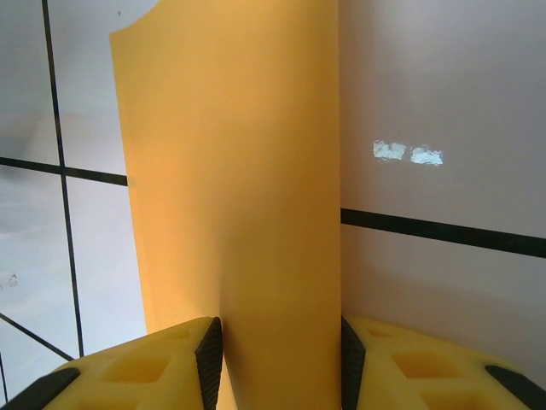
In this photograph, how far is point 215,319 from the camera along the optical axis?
0.289ft

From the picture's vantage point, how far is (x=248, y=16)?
0.264 feet

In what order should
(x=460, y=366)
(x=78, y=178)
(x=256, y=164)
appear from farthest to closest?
1. (x=78, y=178)
2. (x=256, y=164)
3. (x=460, y=366)

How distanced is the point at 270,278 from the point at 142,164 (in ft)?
0.207

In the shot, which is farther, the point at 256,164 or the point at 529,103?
the point at 256,164

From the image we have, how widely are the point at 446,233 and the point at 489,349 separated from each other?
1.09 inches

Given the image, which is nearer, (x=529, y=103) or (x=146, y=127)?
(x=529, y=103)

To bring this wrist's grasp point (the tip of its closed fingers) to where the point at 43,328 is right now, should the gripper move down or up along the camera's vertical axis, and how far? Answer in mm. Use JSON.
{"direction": "down", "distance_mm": 32}

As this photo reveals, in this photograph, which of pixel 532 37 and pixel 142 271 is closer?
pixel 532 37

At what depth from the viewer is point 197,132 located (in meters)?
0.098

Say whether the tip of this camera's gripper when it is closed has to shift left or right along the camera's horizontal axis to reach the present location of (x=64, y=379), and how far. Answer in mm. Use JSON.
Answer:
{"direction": "left", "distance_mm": 39}

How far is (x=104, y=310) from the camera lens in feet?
0.496

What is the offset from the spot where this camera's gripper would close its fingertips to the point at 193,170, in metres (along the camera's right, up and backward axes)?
(-0.026, 0.046, -0.008)

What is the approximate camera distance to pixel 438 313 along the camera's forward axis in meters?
0.079

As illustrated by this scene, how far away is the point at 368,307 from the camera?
0.287ft

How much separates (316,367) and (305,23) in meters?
0.082

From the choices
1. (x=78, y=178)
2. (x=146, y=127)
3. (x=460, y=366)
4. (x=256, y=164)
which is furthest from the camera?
(x=78, y=178)

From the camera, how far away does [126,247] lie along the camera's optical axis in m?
0.134

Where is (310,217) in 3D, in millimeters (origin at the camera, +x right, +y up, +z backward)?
(9, -2, -81)

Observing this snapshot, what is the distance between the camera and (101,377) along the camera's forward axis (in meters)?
0.061

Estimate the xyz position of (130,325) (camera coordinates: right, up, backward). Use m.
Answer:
(-0.061, -0.050, -0.143)

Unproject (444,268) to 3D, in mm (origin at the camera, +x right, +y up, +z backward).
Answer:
(39, -14, -77)

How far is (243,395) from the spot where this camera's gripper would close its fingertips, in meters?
0.025

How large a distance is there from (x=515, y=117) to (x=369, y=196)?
33 mm

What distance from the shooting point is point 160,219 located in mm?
115

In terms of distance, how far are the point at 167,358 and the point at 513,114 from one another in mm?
84

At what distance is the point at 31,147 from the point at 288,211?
14.2 centimetres
